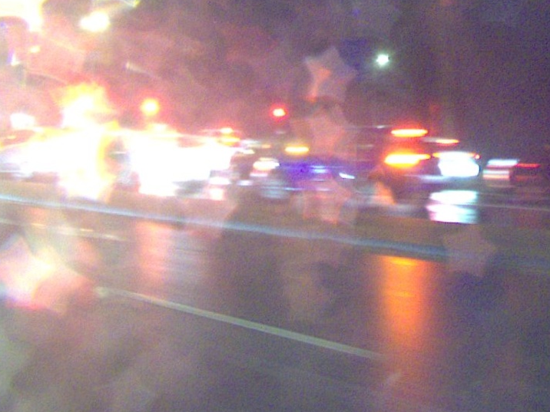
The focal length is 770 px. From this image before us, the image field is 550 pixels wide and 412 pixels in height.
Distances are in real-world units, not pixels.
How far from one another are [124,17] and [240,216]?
32679 mm

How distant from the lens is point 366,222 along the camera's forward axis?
435 inches

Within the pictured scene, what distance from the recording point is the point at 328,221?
11.3m

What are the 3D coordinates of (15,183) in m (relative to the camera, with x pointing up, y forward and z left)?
(0.63, 21.34, 6.75)

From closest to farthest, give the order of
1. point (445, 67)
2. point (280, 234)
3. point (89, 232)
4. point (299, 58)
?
point (280, 234) → point (89, 232) → point (445, 67) → point (299, 58)

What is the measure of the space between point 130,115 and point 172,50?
4930 millimetres

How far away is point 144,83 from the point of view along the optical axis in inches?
1706

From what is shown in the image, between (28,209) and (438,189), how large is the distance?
800 centimetres

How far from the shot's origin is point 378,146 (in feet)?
45.1

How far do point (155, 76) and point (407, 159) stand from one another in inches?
1353

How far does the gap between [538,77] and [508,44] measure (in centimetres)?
3156

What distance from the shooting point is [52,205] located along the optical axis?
15.8 meters

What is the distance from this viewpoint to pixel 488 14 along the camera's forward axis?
28.9 meters

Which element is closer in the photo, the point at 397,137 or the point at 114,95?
the point at 397,137

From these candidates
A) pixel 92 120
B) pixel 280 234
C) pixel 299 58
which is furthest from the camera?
pixel 92 120

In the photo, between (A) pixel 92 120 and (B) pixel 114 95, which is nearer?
(B) pixel 114 95

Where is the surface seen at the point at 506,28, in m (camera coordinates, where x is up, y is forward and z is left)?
(6.59, 28.00, -8.85)

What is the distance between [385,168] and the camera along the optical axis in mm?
13520

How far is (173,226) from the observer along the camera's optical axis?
12.4 metres

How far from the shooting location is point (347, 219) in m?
11.5

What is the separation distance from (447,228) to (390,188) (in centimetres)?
350

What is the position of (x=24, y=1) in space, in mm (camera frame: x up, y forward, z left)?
(10479, 41024, 12964)

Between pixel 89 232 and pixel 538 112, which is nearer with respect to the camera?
pixel 89 232
